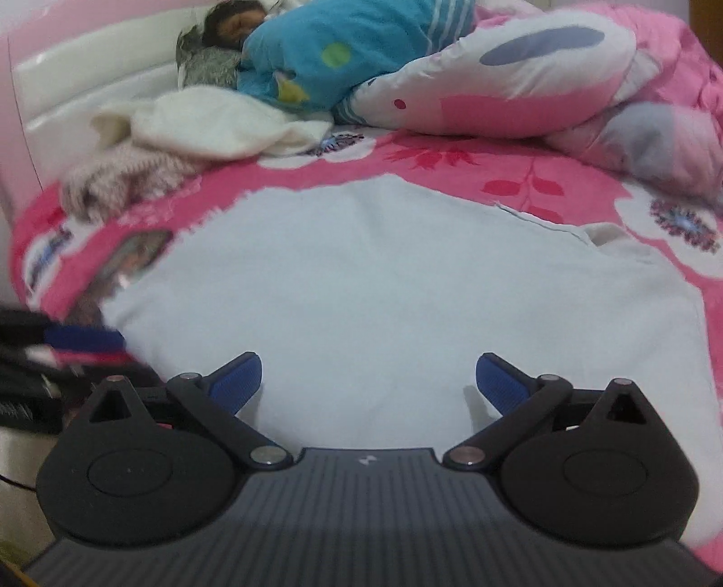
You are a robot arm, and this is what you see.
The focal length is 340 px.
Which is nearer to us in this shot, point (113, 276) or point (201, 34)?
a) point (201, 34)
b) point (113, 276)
b
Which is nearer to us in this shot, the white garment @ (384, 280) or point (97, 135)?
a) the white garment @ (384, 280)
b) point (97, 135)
a
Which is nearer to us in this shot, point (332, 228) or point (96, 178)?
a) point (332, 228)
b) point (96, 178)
a
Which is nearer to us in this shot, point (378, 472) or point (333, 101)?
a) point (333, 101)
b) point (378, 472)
b
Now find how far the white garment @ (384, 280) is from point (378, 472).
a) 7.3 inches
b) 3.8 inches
a
